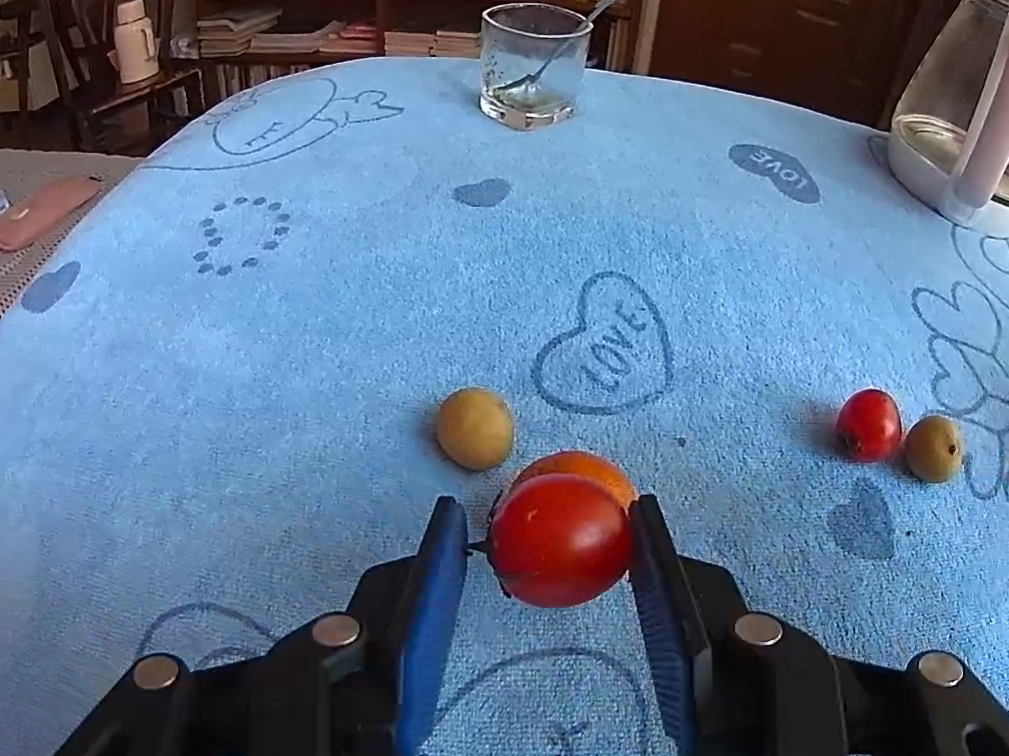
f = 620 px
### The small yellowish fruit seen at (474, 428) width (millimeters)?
27 millimeters.

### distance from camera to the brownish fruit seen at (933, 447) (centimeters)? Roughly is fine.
21 centimeters.

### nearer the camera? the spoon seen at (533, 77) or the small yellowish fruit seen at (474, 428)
The small yellowish fruit.

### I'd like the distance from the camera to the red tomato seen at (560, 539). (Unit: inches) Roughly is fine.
4 inches.

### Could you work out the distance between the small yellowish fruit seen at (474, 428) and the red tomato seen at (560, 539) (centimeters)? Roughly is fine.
9 centimeters.

